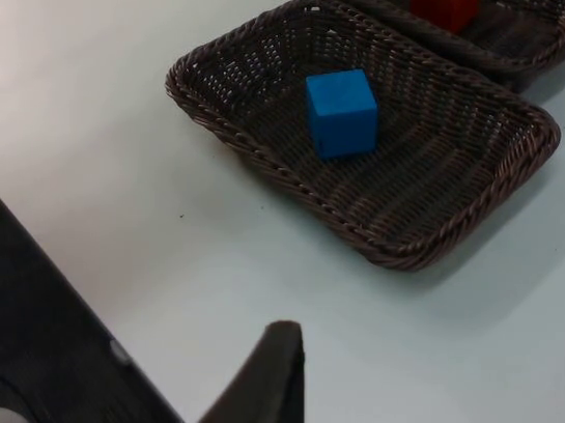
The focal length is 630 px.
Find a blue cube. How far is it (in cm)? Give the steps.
Location: (340, 112)
Endpoints: (336, 73), (349, 156)
Apparent span = √((349 − 336)² + (156 − 73)²) = 84 px
Physical span ≈ 7.0 cm
Depth = focal length × physical span / apparent span = 630 × 7.0 / 84 = 52.5 cm
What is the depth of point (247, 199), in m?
0.52
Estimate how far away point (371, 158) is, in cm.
53.4
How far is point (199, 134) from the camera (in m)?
0.58
